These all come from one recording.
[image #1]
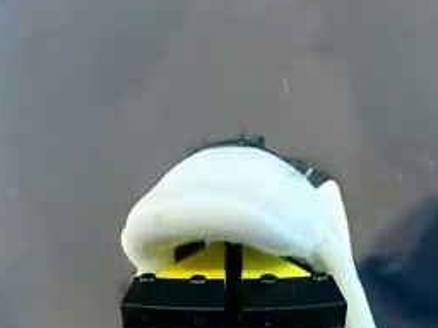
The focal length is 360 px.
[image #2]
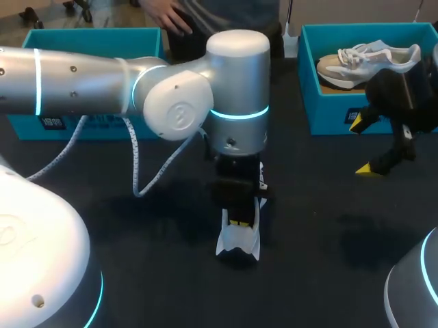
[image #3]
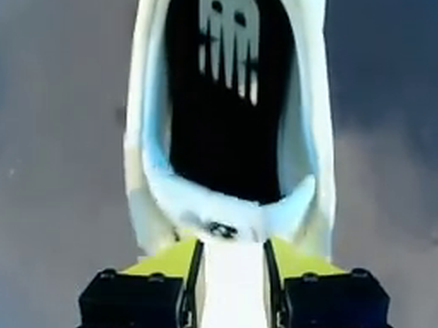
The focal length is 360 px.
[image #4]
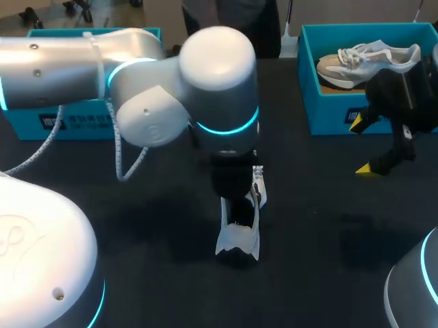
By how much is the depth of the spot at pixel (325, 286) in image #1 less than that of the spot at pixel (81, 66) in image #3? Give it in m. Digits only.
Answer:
0.137
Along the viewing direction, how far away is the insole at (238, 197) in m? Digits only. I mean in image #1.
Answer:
0.082
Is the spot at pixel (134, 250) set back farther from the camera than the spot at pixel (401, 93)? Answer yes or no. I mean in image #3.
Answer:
Yes
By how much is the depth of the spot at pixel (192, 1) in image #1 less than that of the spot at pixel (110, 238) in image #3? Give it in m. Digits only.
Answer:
0.041
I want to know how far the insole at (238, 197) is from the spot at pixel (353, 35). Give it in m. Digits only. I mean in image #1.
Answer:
0.163
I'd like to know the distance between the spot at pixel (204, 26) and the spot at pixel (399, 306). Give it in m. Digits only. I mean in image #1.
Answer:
0.204
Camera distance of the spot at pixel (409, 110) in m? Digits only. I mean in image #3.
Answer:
0.202
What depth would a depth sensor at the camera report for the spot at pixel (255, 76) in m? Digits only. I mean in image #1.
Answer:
0.205
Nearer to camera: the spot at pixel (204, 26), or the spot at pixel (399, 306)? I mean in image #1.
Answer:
spot at pixel (399, 306)
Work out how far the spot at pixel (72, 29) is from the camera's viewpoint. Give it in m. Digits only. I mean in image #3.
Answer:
0.212
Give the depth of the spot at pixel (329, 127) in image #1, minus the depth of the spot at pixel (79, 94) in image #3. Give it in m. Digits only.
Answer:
-0.033
